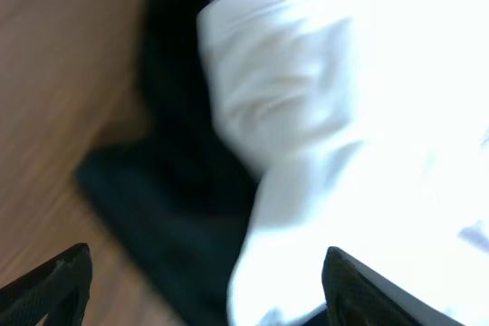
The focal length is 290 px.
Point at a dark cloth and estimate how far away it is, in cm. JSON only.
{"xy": [166, 217], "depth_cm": 16.1}
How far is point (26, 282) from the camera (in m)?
0.067
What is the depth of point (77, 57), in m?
0.167
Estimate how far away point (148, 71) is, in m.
0.160
